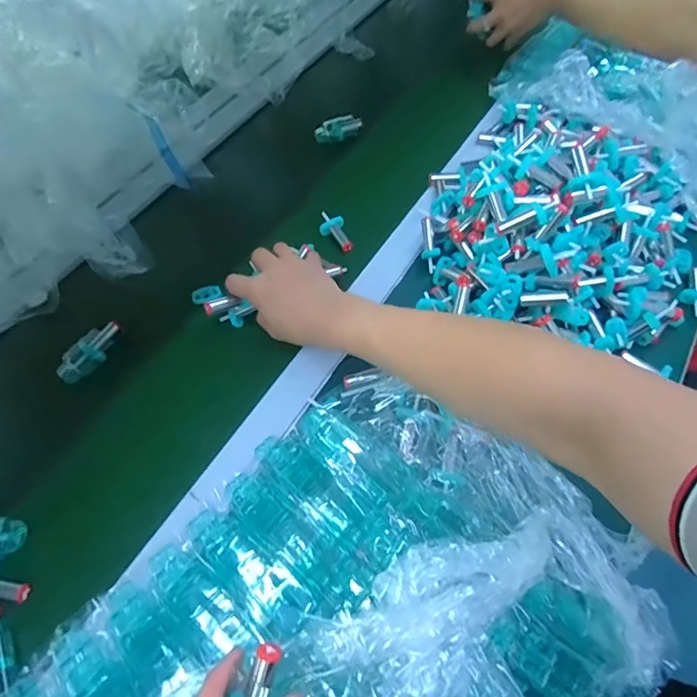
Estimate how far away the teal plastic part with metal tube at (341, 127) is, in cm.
66.8
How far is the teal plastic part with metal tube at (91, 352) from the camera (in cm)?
50.1
